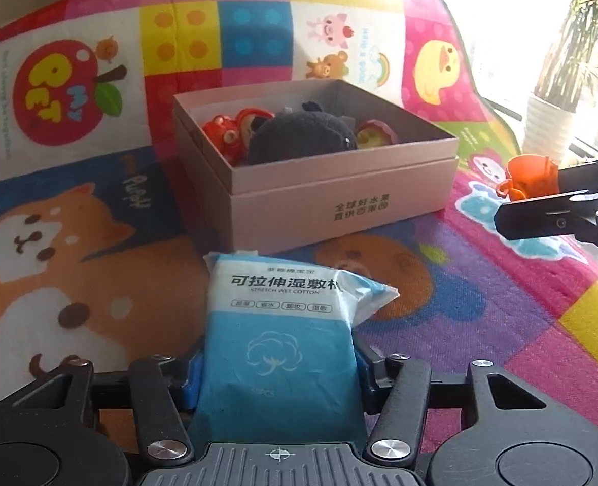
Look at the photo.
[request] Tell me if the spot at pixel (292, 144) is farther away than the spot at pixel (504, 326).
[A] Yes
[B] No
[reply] A
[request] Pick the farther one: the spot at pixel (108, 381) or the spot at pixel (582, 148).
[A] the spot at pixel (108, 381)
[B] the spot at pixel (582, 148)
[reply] B
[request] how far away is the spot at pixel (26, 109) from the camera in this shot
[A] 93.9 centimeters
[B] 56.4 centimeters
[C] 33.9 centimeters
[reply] C
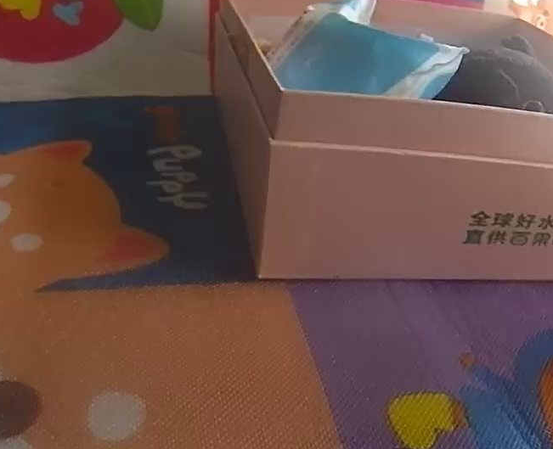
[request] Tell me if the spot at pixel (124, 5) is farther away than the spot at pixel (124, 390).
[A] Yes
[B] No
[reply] A
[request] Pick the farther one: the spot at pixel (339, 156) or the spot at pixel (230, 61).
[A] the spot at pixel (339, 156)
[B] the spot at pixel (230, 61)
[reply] B
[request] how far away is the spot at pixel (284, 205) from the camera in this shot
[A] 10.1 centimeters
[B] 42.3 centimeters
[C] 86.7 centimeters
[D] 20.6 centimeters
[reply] D
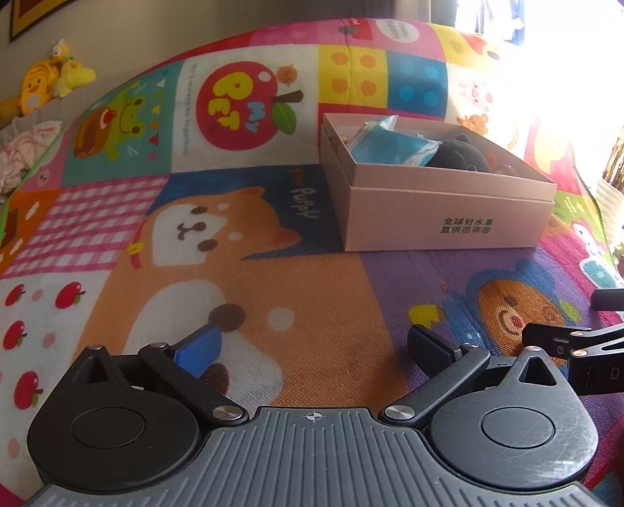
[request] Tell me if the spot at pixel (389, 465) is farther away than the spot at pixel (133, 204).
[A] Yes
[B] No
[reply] B
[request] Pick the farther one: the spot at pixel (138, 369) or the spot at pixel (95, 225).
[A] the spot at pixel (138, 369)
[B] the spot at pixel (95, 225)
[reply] B
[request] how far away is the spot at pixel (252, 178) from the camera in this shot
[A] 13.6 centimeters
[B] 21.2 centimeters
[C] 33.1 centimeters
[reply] C
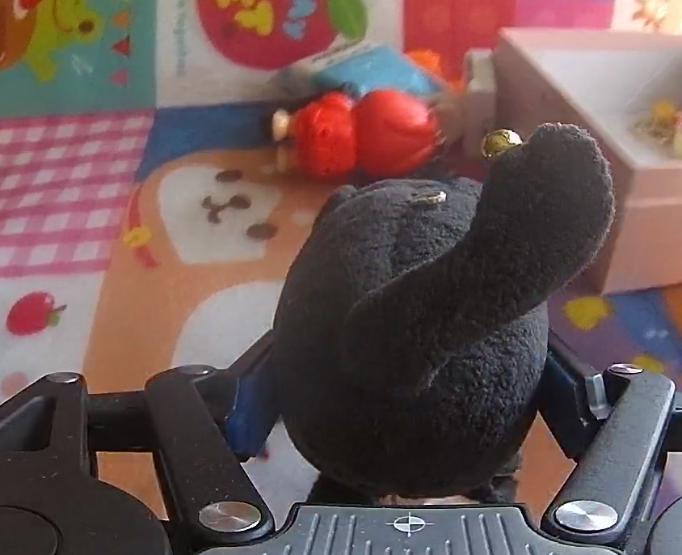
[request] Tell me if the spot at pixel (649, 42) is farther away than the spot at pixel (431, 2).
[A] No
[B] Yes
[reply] A
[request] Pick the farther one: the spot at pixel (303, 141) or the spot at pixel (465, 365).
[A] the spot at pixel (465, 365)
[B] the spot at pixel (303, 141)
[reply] B
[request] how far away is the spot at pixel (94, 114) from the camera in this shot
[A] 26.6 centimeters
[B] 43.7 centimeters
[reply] B
